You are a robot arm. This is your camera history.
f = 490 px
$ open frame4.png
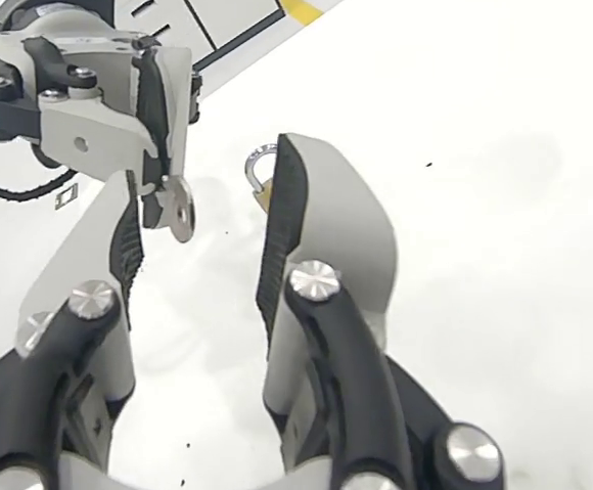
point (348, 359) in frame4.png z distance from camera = 0.079 meters
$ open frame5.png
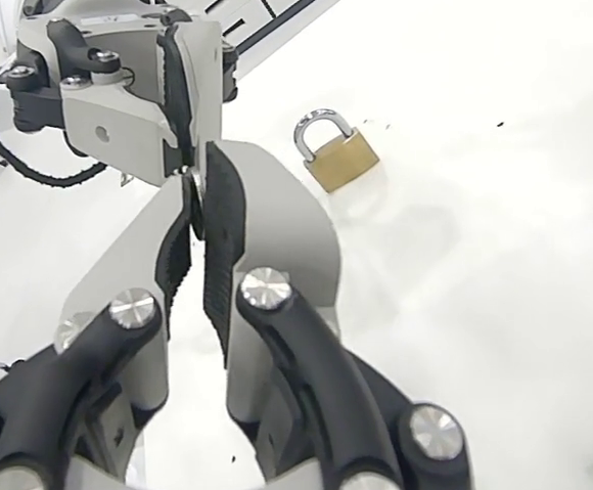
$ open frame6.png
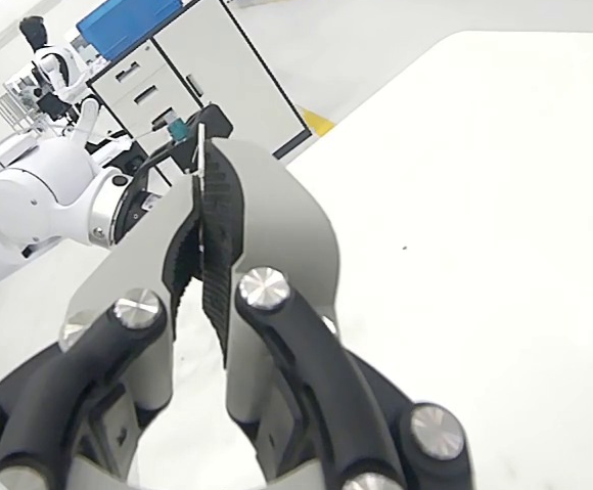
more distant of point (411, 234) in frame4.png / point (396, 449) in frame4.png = Point (411, 234) in frame4.png
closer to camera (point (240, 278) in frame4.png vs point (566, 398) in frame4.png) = Point (566, 398) in frame4.png
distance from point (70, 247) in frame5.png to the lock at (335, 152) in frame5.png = 2.367 meters
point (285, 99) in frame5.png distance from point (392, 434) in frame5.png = 0.434 meters
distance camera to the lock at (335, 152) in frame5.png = 0.350 meters
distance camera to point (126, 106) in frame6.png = 1.953 meters
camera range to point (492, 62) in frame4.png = 0.390 meters
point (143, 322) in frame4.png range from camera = 0.383 meters
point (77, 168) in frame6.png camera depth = 0.429 meters
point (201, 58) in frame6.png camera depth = 2.005 meters
